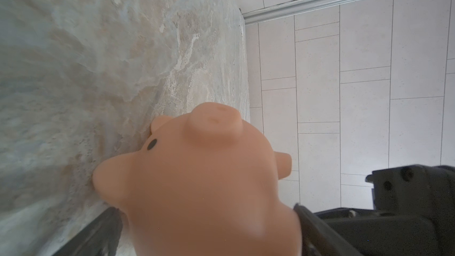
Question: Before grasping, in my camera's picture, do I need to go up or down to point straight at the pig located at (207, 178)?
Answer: Up

